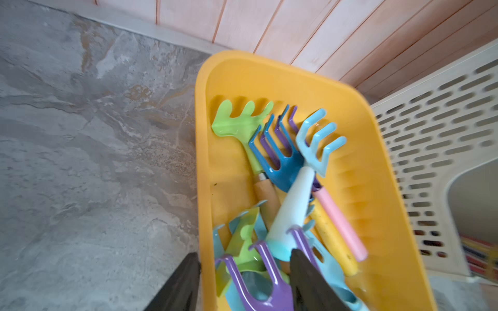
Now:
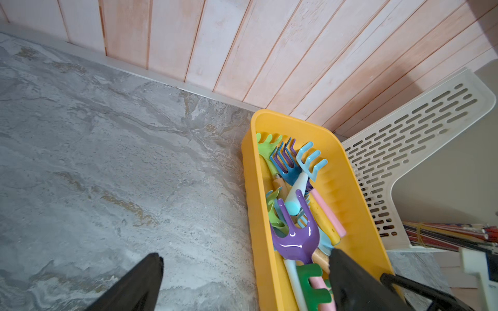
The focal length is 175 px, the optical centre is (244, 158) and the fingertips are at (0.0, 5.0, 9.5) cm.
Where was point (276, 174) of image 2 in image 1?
[260, 172]
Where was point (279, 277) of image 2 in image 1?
out of view
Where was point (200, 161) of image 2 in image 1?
[110, 161]
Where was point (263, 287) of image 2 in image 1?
out of view
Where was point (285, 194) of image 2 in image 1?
[274, 211]
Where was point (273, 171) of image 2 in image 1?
[255, 166]
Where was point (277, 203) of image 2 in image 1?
[255, 243]
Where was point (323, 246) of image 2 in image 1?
[334, 287]
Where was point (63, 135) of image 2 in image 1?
out of view
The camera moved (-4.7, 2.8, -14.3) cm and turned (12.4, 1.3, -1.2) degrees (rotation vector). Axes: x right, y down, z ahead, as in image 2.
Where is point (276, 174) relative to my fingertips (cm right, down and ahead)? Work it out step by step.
Match in image 1: (260, 172)
Lens distortion: small
Without the rotation = (260, 172) rotated by (-12.4, -1.3, 1.2) degrees = (256, 212)
Parallax in y = 212 - 174 = 38 px
Pixels from centre = 212 - 158 = 54 px
Depth = (focal length * move down - pixels from centre * move ahead) / parallax = (175 * 2.8 - 54 * (-14.3)) / 38 = (490 - (-772.2)) / 38 = 1262.2 / 38 = 33.2 cm
Right of the camera ~ 6.1 cm
Down from the camera ~ 2.7 cm
From the fingertips = (right, down, depth) - fingertips = (6.1, 2.7, 33.2) - (0.0, 5.0, 9.5) = (6.1, -2.3, 23.7) cm
Would closing now pinch that exact spot? no
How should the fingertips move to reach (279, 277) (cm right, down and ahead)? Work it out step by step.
Match in image 1: out of view, so can't triangulate
Estimated depth ~ 26.1 cm
Right of the camera ~ 5.2 cm
Down from the camera ~ 16.7 cm
From the fingertips = (right, down, depth) - fingertips = (5.2, 16.7, 26.1) - (0.0, 5.0, 9.5) = (5.2, 11.7, 16.6) cm
Would closing now pinch that exact spot? no
